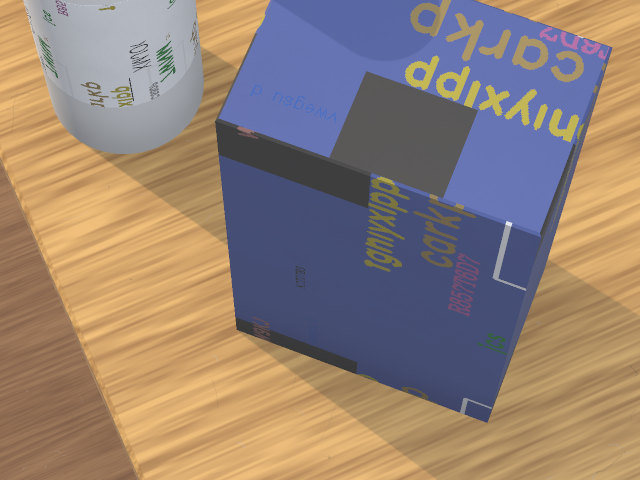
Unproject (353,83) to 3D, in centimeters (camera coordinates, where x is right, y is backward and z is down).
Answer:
(1.0, -55.2, -4.5)

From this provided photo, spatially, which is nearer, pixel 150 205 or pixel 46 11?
pixel 46 11

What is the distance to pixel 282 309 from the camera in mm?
670

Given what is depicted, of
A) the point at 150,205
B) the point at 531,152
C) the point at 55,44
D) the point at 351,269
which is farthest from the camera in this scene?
the point at 150,205

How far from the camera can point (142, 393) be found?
27.61 inches

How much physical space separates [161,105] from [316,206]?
15.2cm

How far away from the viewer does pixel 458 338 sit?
24.82 inches

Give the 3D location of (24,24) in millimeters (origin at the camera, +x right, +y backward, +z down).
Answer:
(-117, -759, -85)

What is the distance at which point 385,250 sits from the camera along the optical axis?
58.6cm

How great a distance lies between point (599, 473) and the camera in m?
0.691

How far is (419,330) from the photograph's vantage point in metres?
0.637

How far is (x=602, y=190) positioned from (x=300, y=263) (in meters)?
0.160

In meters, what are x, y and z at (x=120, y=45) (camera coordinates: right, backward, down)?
(-0.068, -0.658, -0.067)

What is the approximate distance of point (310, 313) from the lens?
0.663m

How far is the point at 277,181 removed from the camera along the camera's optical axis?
57.0 cm

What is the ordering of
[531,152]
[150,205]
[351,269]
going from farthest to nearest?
[150,205]
[351,269]
[531,152]

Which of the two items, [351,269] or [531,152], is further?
[351,269]

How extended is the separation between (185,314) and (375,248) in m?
0.144

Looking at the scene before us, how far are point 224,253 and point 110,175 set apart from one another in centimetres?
5.5

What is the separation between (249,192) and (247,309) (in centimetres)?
10.6

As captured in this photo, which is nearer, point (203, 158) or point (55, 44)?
point (55, 44)

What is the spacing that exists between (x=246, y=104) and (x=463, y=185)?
0.066 m

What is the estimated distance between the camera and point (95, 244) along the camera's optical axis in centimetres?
72.4
